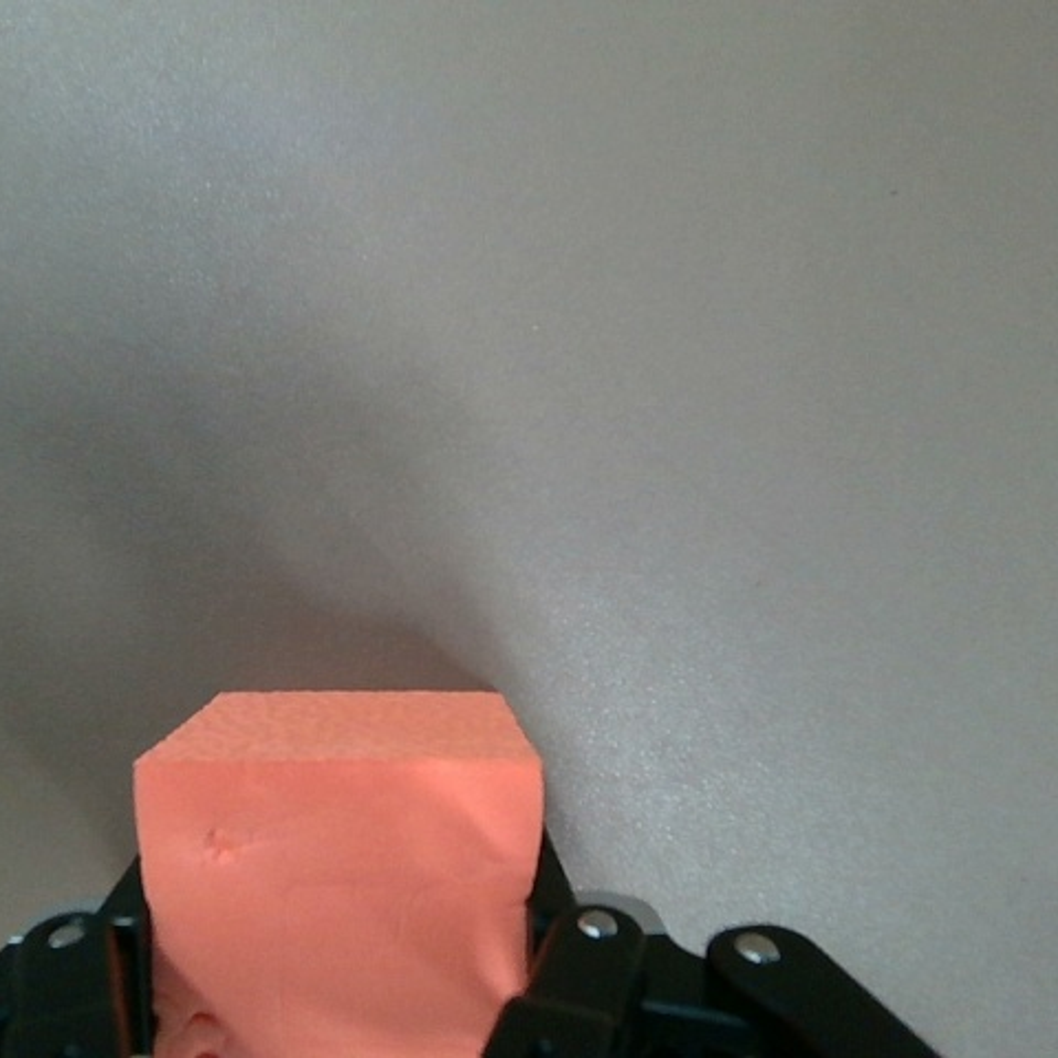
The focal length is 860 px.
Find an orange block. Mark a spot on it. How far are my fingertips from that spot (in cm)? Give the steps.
Where the fingertips would meet: pixel (354, 843), depth: about 16.4 cm
Orange block: pixel (340, 843), depth: about 11.8 cm
Forward = object depth - fingertip depth = 11.8 - 16.4 = -4.6 cm
Right of the fingertips: about 0.1 cm
Down from the fingertips: about -1.7 cm
Distance = sqrt(forward^2 + right^2 + down^2) = sqrt((-4.6)^2 + 0.1^2 + (-1.7)^2) = 4.9 cm
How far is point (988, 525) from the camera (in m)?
0.182
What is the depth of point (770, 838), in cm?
18.0
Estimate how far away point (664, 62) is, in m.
0.185
